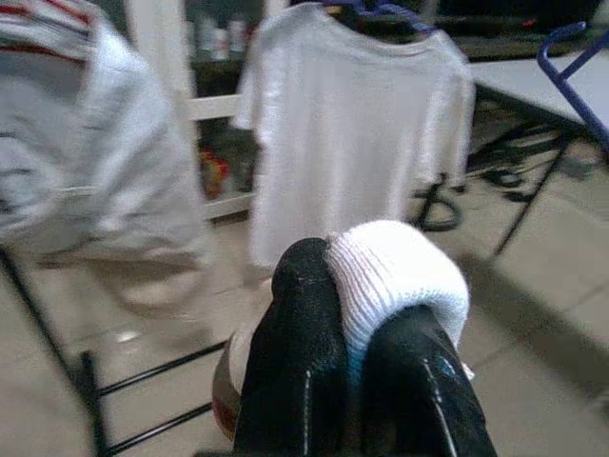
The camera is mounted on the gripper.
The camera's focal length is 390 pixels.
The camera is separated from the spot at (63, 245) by 42.1 centimetres.
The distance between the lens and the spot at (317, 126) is 73.7 centimetres.
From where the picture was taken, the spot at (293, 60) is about 65.8 centimetres away.
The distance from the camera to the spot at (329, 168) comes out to 78.1 centimetres.
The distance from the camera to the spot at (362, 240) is 7.2 centimetres.
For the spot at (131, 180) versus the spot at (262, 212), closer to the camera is the spot at (131, 180).
